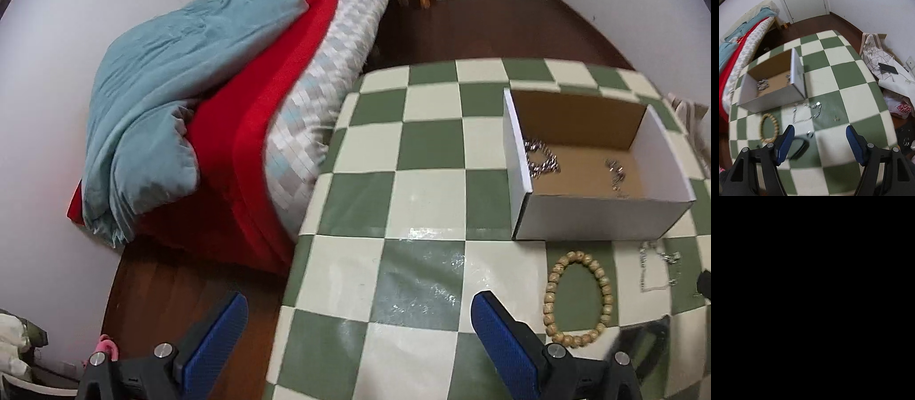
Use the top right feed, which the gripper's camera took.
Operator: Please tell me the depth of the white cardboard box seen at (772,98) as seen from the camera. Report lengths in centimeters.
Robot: Approx. 18.4 cm
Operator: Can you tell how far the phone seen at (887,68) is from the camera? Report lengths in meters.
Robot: Approx. 0.458 m
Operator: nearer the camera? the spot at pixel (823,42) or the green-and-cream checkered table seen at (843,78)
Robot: The green-and-cream checkered table seen at (843,78)
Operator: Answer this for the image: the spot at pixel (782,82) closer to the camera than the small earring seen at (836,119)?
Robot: No
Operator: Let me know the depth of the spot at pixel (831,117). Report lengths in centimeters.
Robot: Approx. 19.2 cm
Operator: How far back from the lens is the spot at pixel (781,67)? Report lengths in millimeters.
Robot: Approx. 257 mm
